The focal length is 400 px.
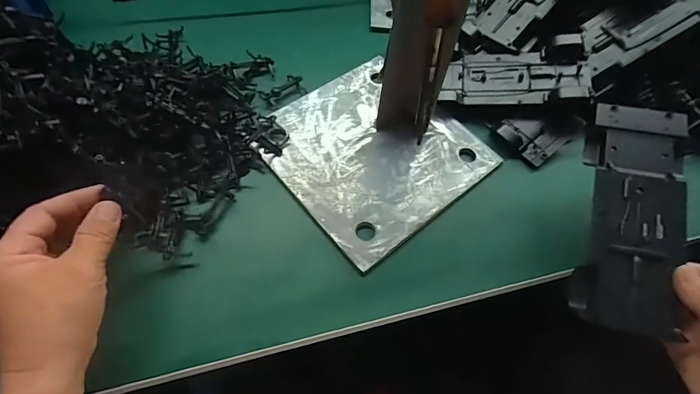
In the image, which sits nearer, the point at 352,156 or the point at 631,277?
the point at 631,277

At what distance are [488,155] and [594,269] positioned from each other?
15.2 cm

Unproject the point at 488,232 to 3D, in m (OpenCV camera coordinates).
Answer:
(0.135, 0.034, 0.386)

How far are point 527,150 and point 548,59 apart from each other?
0.108 m

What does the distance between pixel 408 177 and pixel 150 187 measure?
0.240 meters

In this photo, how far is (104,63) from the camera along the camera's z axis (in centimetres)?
43.3

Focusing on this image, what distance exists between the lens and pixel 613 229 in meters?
0.320

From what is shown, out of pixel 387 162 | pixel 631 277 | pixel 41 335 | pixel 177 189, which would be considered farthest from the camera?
pixel 387 162

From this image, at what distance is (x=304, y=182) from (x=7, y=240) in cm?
22.1

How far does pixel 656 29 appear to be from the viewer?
0.410 metres

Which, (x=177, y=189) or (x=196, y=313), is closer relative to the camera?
(x=196, y=313)

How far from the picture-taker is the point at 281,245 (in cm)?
36.6

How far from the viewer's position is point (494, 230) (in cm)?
38.8

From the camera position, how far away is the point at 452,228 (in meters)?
0.381

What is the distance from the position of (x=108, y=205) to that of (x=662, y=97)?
0.566 m

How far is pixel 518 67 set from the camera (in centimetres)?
44.5

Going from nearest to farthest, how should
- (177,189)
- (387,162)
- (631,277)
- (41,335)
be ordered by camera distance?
1. (41,335)
2. (631,277)
3. (177,189)
4. (387,162)

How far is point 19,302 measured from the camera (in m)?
0.235

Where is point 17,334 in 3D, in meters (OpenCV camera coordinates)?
(-0.187, 0.078, 0.230)

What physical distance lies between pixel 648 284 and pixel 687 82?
0.998 feet

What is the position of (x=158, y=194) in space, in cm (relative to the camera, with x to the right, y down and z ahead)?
(-17.2, -0.2, 36.2)

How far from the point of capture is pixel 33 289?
0.238 metres

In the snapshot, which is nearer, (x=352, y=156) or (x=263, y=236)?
(x=263, y=236)
